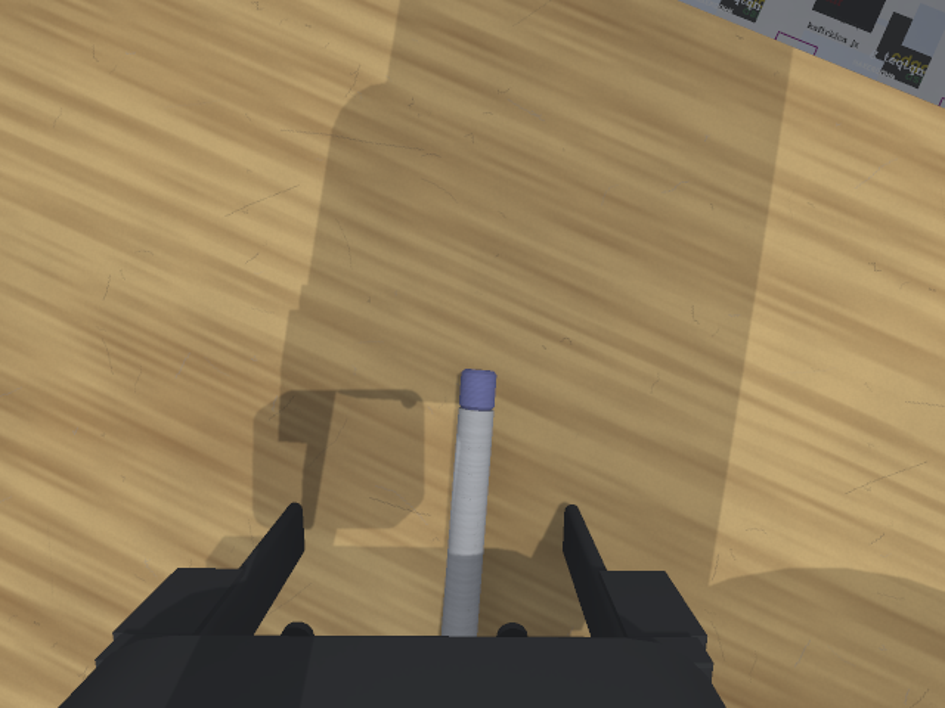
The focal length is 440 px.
Query: Which direction, left or right, aligns the end effector with pixel 653,112?
Result: right
Query: how far ahead of the gripper tips is pixel 653,112 along its axis
No need to be exact.
Result: 25 mm
Query: Is pixel 883,140 within a radius of 75 mm around the gripper fingertips?
Result: no
